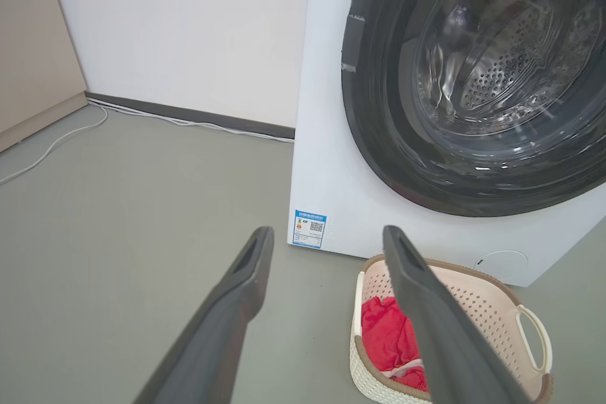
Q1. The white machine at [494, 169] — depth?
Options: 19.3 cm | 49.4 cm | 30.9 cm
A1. 49.4 cm

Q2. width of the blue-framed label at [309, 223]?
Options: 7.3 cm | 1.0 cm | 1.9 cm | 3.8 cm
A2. 7.3 cm

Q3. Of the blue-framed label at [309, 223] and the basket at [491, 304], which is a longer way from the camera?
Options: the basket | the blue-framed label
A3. the blue-framed label

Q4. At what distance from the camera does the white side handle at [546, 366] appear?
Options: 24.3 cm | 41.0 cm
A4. 41.0 cm

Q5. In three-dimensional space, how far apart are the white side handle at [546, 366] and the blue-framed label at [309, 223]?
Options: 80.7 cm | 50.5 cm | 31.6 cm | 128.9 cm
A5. 50.5 cm

